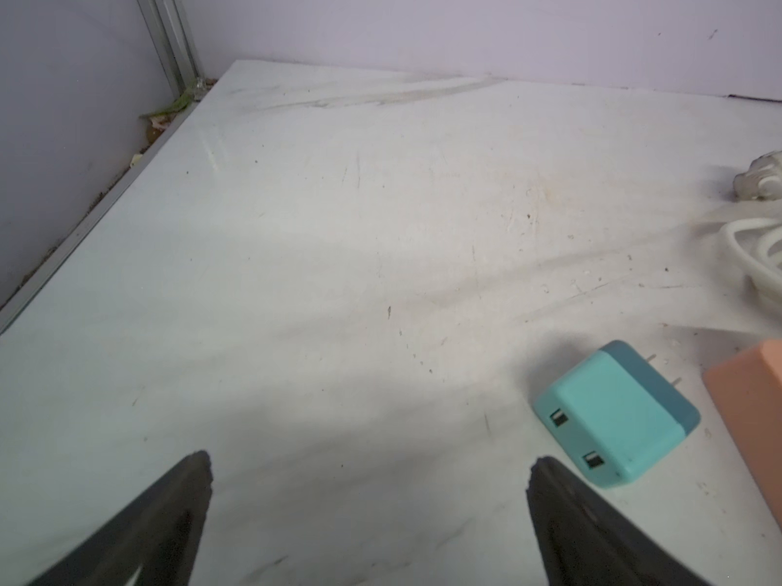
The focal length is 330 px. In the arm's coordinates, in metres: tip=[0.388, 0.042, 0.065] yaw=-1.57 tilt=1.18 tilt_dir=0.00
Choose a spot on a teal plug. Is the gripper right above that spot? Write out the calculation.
Teal plug: pixel (615, 413)
Spot straight below the gripper: (373, 508)
Error right in the image ≈ 0.096 m
Error up in the image ≈ 0.026 m
Image right, in the arm's axes = (cos(yaw), sin(yaw)) = (cos(-1.57), sin(-1.57)) = (0.001, -1.000)
Image up, in the arm's axes = (-sin(yaw), cos(yaw)) = (1.000, 0.001)
Move = error right × image right + error up × image up = 0.096 × (0.001, -1.000) + 0.026 × (1.000, 0.001) = (0.026, -0.096) m
Target = tip + move = (0.388, 0.042) + (0.026, -0.096) = (0.414, -0.054) m
Distance to move = √(0.026² + (-0.096)²) = 0.099 m
Lined up (within 0.02 m)? 0.099 ≥ 0.02, so no
